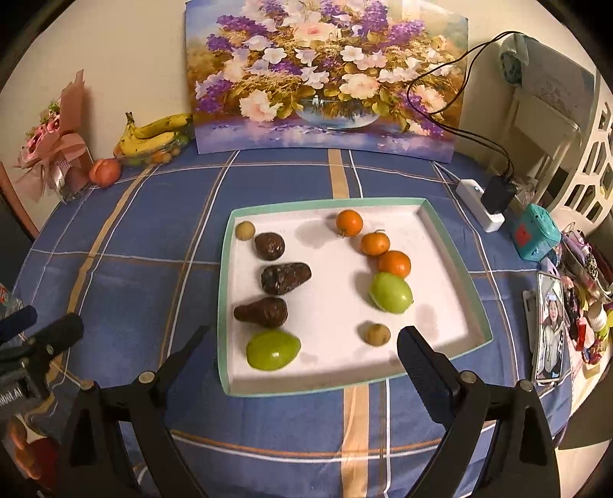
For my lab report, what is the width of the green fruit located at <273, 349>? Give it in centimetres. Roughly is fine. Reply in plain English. Measured across, the green fruit located at <273, 349> comes to 5 centimetres.
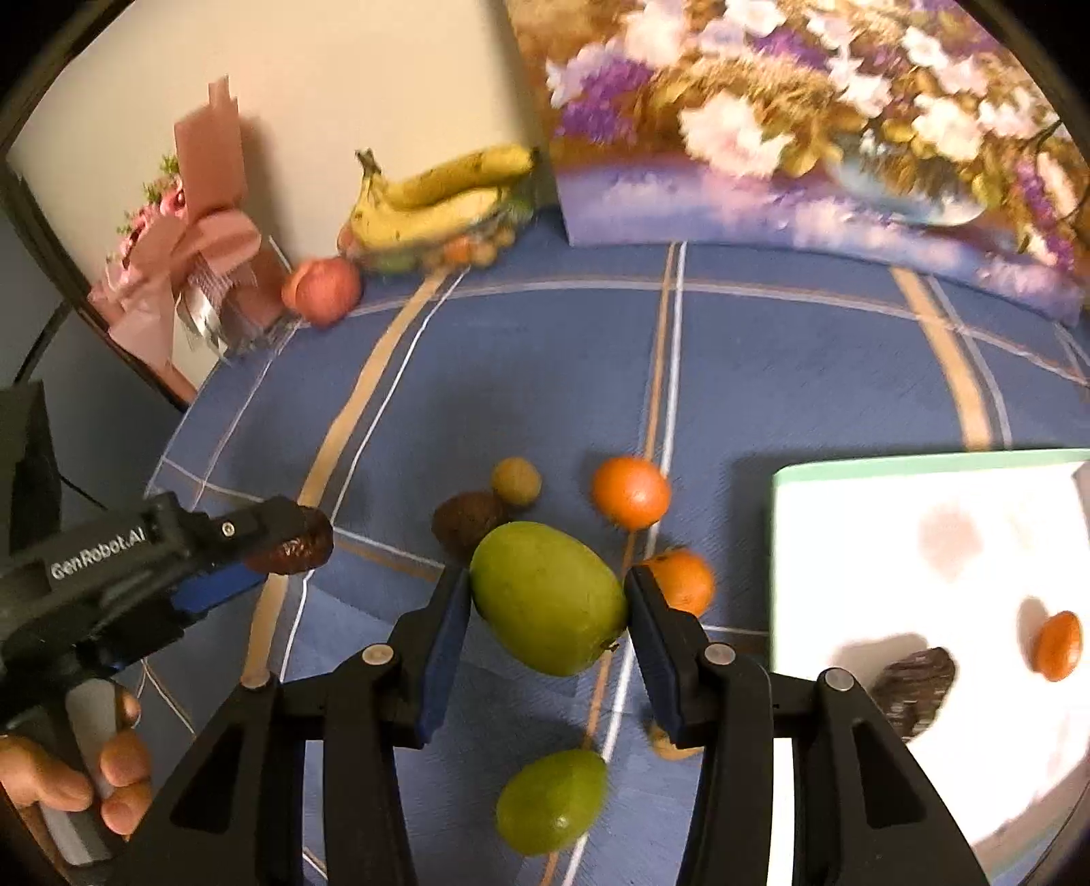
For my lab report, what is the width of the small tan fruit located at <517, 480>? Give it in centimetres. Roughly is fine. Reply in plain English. Measured across, the small tan fruit located at <517, 480> comes to 3 centimetres.
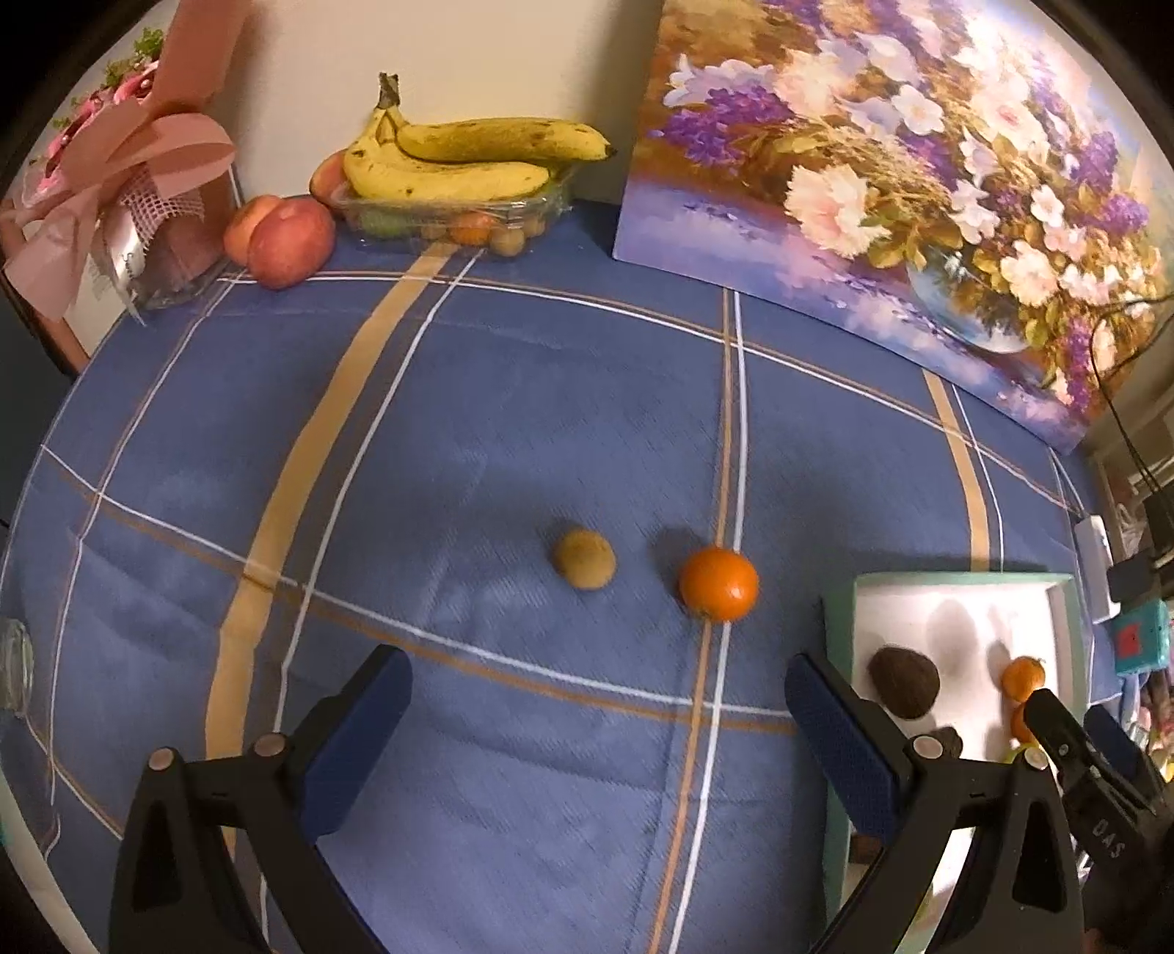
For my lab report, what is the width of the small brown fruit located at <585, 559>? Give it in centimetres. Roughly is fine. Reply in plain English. Measured across, the small brown fruit located at <585, 559> comes to 3 centimetres.
